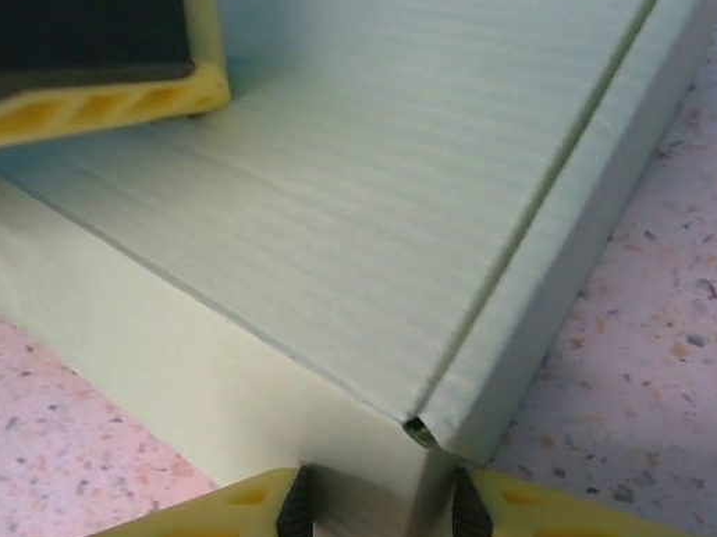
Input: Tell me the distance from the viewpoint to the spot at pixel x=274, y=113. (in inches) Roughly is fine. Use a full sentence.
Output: The spot at pixel x=274, y=113 lies at roughly 4 inches from the camera.
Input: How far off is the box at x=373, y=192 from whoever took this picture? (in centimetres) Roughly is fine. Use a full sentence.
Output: The camera sees the box at x=373, y=192 at a depth of 9 centimetres.
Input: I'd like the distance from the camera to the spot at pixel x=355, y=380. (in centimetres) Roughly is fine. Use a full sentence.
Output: The camera is separated from the spot at pixel x=355, y=380 by 8 centimetres.
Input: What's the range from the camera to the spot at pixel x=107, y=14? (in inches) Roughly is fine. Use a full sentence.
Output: The estimated depth of the spot at pixel x=107, y=14 from the camera is 3 inches.
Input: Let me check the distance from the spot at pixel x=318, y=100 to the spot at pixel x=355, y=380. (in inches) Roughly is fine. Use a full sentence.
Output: A straight line from the spot at pixel x=318, y=100 to the spot at pixel x=355, y=380 would be 2 inches long.
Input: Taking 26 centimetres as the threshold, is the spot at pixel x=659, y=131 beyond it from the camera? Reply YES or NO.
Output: NO
